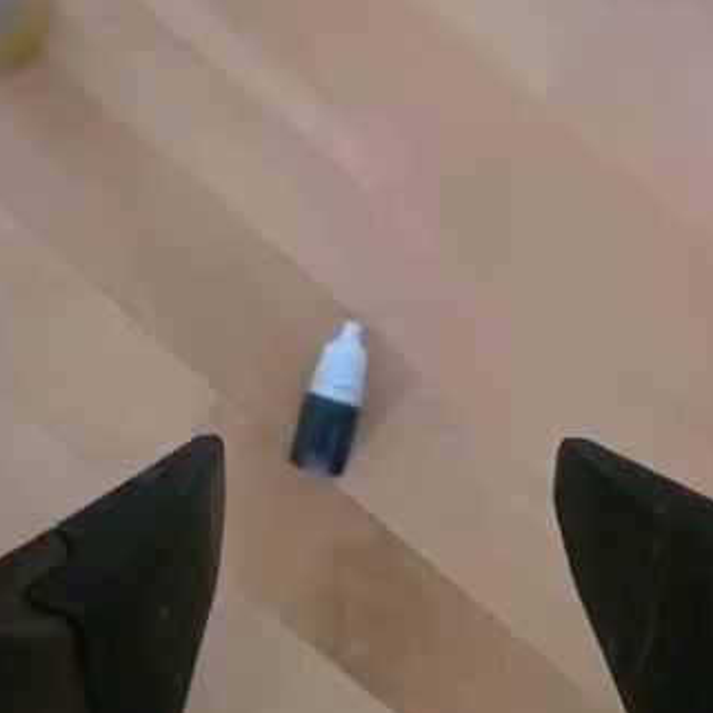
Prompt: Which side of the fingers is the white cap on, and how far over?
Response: Left: 0.8 cm.

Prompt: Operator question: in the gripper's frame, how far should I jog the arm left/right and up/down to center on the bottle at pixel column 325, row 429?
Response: Left: 1.3 cm and down: 4.2 cm.

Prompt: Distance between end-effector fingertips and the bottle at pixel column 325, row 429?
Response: About 11.4 cm.

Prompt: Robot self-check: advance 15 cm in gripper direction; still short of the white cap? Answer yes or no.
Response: No.

